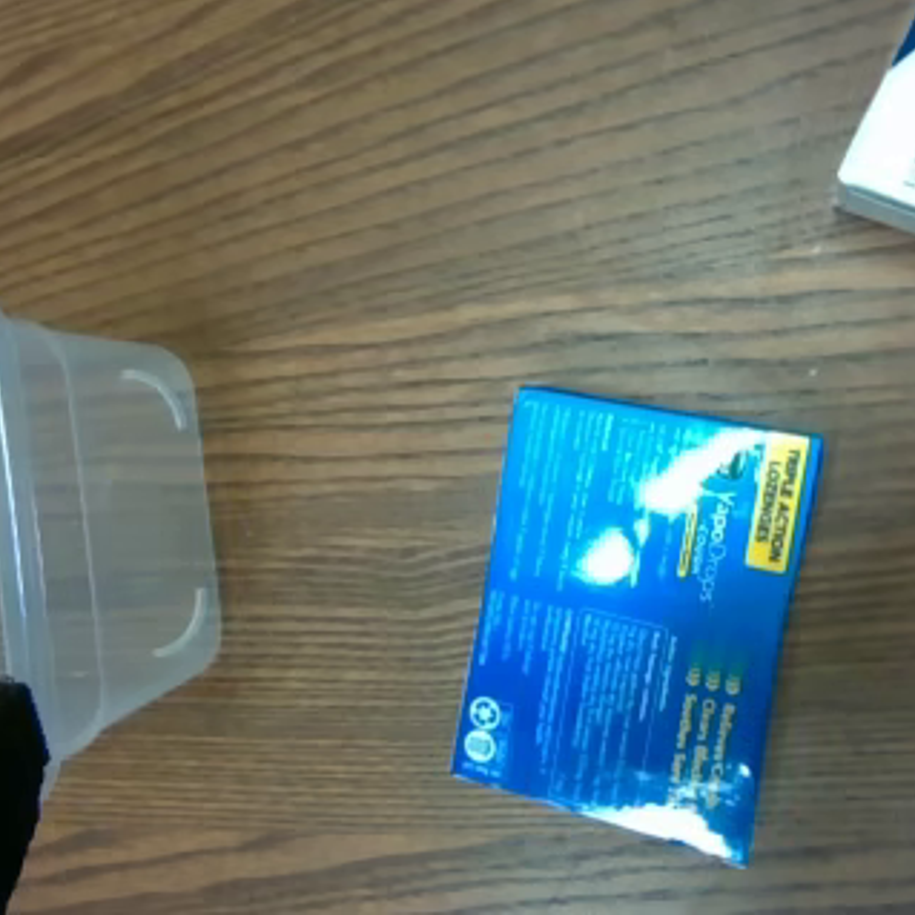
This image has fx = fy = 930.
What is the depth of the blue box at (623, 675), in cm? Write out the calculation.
Physical size ≈ 11.0 cm
Opposite edges: (597, 818), (671, 415)
Size in pixels = √((671 - 597)² + (818 - 415)²) = 410 px
Distance = focal length · physical size / size in pixels = 930 · 11.0 / 410 = 25.0 cm
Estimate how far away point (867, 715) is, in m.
0.253
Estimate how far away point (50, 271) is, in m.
0.339
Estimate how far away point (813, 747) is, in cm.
25.7
